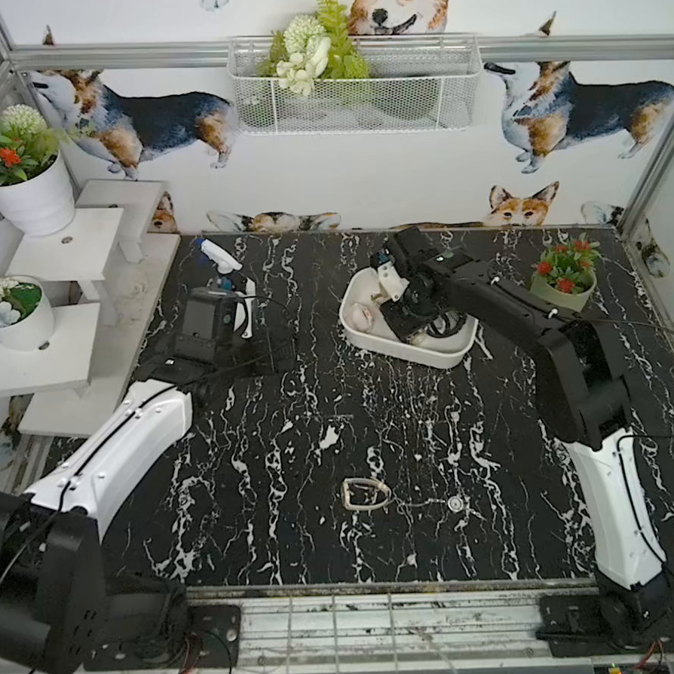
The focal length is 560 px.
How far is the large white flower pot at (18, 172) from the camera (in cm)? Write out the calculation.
Opposite edges: (1, 110), (35, 234)
Actual size ≈ 19.3 cm
Size in pixels = sqrt((35 - 1)^2 + (234 - 110)^2) = 129 px
Distance = focal length * actual size / size in pixels = 560 * 19.3 / 129 = 83.8 cm
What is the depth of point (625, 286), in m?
1.15
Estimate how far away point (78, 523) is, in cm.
42.6
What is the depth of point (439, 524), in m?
0.85
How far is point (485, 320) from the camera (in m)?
0.71
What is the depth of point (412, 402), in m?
0.98
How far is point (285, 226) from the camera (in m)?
1.29
